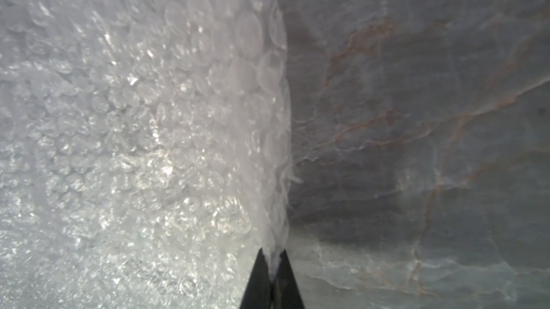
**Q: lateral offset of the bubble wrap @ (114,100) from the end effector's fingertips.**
left 0.068 m

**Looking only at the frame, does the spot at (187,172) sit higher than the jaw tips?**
yes

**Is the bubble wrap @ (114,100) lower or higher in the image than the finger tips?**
higher

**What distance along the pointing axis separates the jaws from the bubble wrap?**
0.032 m

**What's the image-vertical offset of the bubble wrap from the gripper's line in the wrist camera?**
up 0.054 m

